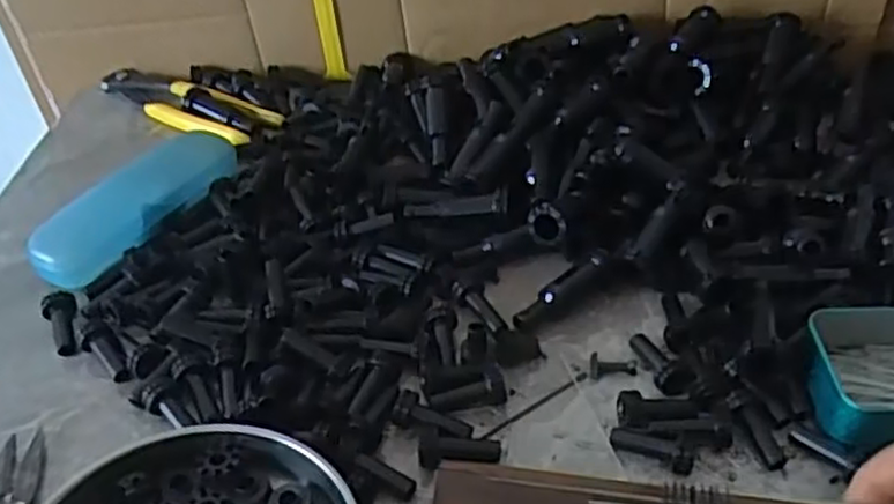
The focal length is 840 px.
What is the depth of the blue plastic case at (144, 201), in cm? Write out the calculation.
Edge pixels: (38, 275), (218, 138)
Physical size across the view ≈ 14.1 cm
Apparent size = √((218 - 38)² + (275 - 138)²) = 226 px
Depth = focal length × physical size / apparent size = 840 × 14.1 / 226 = 52.4 cm
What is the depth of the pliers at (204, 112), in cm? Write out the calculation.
Edge pixels: (108, 73), (279, 127)
Physical size across the view ≈ 13.7 cm
Apparent size = √((279 - 108)² + (127 - 73)²) = 179 px
Depth = focal length × physical size / apparent size = 840 × 13.7 / 179 = 64.3 cm
